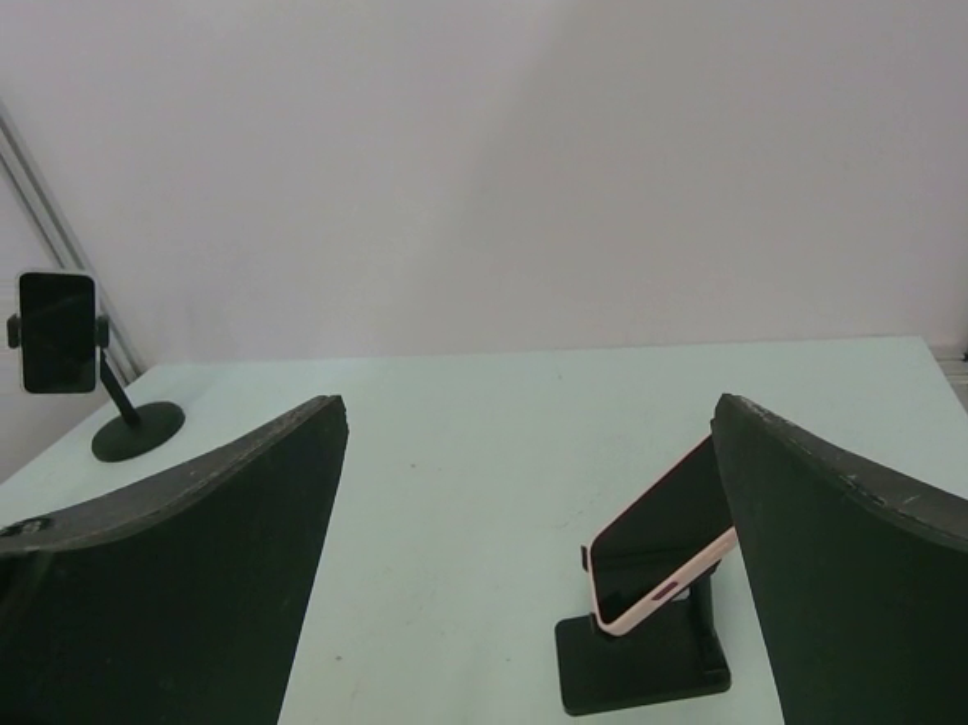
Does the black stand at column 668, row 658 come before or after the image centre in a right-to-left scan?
before
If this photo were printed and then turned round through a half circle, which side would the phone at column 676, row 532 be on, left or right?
left
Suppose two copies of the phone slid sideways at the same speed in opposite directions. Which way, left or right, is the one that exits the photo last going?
left
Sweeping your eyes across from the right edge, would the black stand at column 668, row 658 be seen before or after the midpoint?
before
